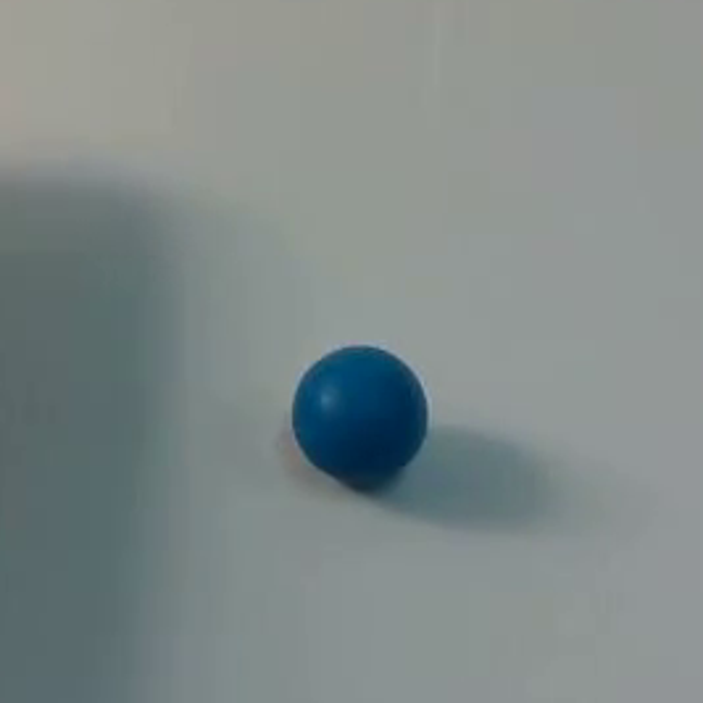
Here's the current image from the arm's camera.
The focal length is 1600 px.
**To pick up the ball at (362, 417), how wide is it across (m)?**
approx. 0.04 m

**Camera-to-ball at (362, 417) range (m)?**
approx. 0.49 m

